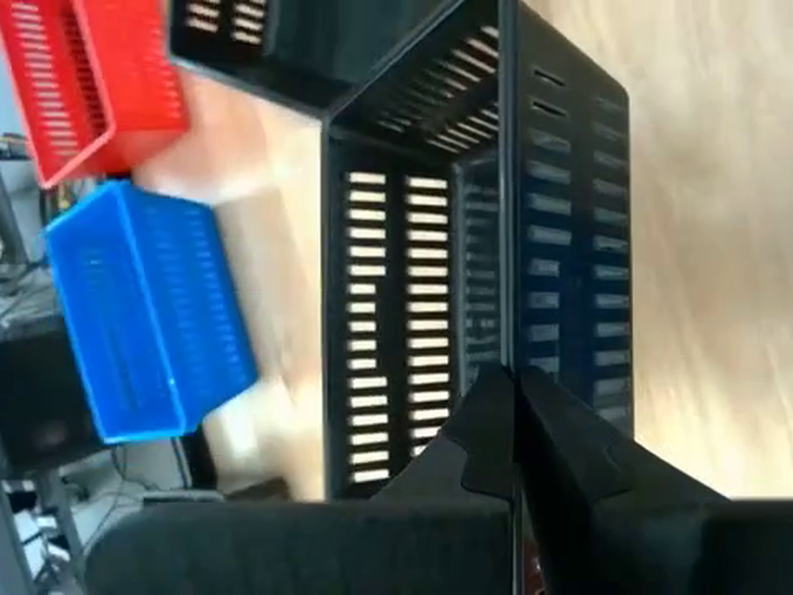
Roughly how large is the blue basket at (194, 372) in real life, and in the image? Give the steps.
True size ≈ 14.9 cm
Opposite edges: (115, 182), (185, 432)
Size in the image = sqrt((185 - 115)^2 + (432 - 182)^2) = 260 px
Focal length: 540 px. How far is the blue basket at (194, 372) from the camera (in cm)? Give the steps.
Distance from the camera = focal length * true size / size in the image = 540 * 14.9 / 260 = 30.9 cm
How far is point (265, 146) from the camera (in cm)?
31.9
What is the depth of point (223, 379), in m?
0.34
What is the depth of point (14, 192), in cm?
241.3
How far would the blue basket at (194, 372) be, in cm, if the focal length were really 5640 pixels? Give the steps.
Distance from the camera = focal length * true size / size in the image = 5640 * 14.9 / 260 = 323.2 cm
